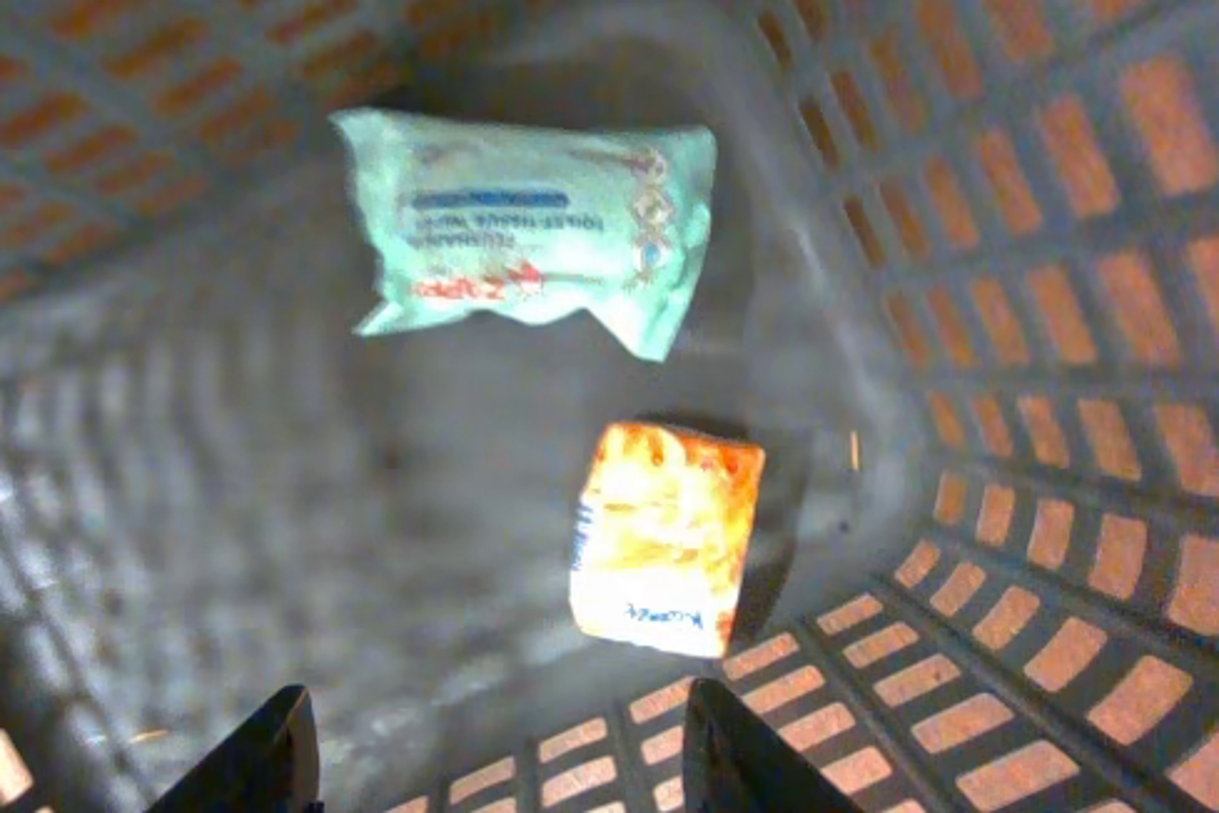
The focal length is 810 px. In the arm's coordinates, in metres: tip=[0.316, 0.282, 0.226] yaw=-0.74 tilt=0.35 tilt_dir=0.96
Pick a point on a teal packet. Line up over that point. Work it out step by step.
Teal packet: at (534, 225)
Where the gripper would land: (530, 474)
Offset right in the picture ≈ 0.000 m
Offset up in the picture ≈ 0.086 m
Picture right, in the arm's axes = (cos(yaw), sin(yaw)) = (cos(-0.74), sin(-0.74)) = (0.738, -0.674)
Picture up, in the arm's axes = (-sin(yaw), cos(yaw)) = (0.674, 0.738)
Move = offset right · picture right + offset up · picture up = 0.000 · (0.738, -0.674) + 0.086 · (0.674, 0.738) = (0.058, 0.063) m
New position = tip + move = (0.316, 0.282) + (0.058, 0.063) = (0.374, 0.345) m
Length of the move = √(0.058² + 0.063²) = 0.086 m
Lined up before moving (within 0.02 m)? 0.086 ≥ 0.02, so no
